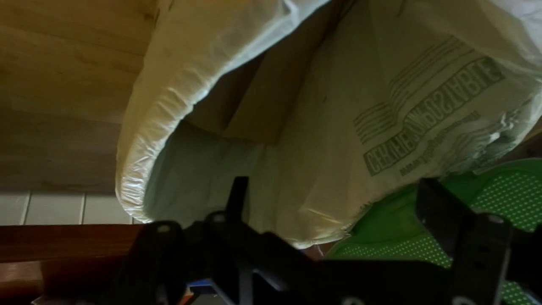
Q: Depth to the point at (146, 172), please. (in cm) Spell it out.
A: Eighteen centimetres.
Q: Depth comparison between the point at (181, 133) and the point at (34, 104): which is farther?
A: The point at (34, 104).
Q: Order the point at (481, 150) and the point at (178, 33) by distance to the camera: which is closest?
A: The point at (178, 33).
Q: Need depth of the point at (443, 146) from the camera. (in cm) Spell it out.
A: Twenty-two centimetres.
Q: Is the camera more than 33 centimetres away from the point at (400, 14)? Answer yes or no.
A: No.
